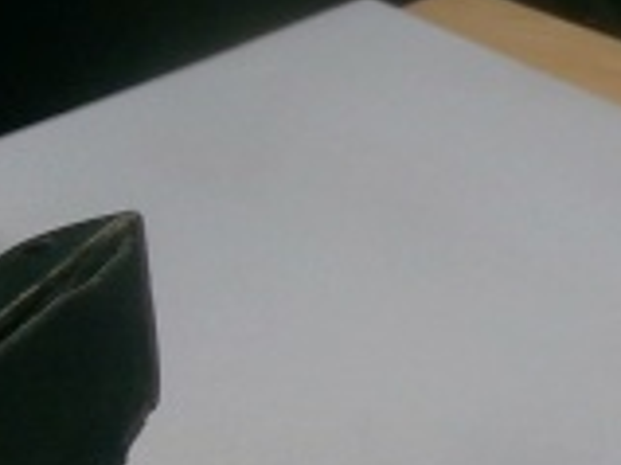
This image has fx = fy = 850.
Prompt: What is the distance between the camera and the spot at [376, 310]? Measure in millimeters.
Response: 391 mm

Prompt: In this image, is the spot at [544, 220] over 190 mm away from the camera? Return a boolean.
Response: True

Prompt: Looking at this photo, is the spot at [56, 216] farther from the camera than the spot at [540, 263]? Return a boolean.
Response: True

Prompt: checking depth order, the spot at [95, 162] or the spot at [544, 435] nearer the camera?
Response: The spot at [544, 435]

